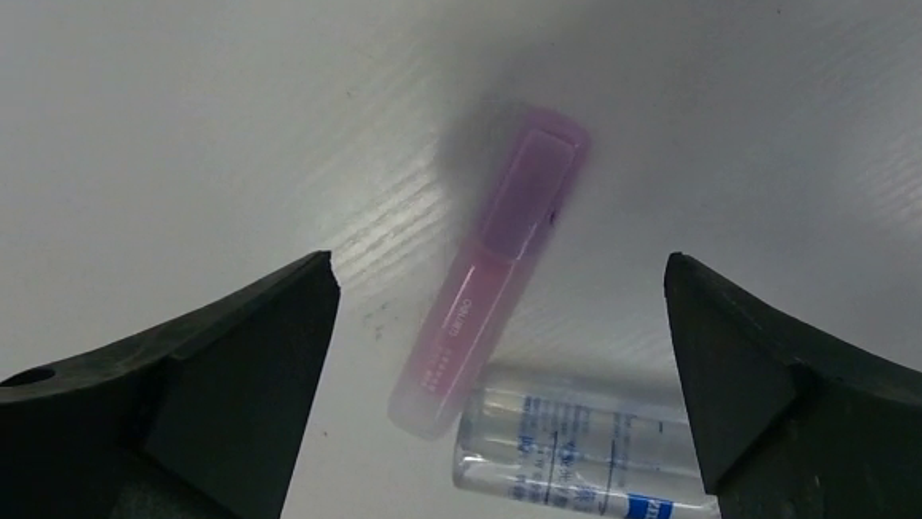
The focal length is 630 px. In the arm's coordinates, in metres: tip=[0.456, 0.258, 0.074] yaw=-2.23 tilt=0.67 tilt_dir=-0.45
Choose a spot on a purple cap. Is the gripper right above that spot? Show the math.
Purple cap: at (550, 148)
Spot straight below the gripper: (533, 217)
Offset right in the picture ≈ 0.004 m
Offset up in the picture ≈ 0.022 m
Picture right, in the arm's axes = (cos(yaw), sin(yaw)) = (cos(-2.23), sin(-2.23)) = (-0.612, -0.790)
Picture up, in the arm's axes = (-sin(yaw), cos(yaw)) = (0.790, -0.612)
Move = offset right × picture right + offset up × picture up = 0.004 × (-0.612, -0.790) + 0.022 × (0.790, -0.612) = (0.015, -0.017) m
Target = tip + move = (0.456, 0.258) + (0.015, -0.017) = (0.471, 0.241) m
Distance to move = √(0.015² + (-0.017)²) = 0.023 m
Lined up (within 0.02 m)? 0.023 ≥ 0.02, so no
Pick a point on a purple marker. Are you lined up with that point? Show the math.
Purple marker: at (497, 258)
Spot straight below the gripper: (533, 217)
Offset right in the picture ≈ -0.013 m
Offset up in the picture ≈ -0.015 m
Picture right, in the arm's axes = (cos(yaw), sin(yaw)) = (cos(-2.23), sin(-2.23)) = (-0.612, -0.790)
Picture up, in the arm's axes = (-sin(yaw), cos(yaw)) = (0.790, -0.612)
Move = offset right × picture right + offset up × picture up = -0.013 × (-0.612, -0.790) + (-0.015) × (0.790, -0.612) = (-0.004, 0.019) m
Target = tip + move = (0.456, 0.258) + (-0.004, 0.019) = (0.452, 0.277) m
Distance to move = √((-0.004)² + 0.019²) = 0.019 m
Lined up (within 0.02 m)? 0.019 < 0.02, so yes
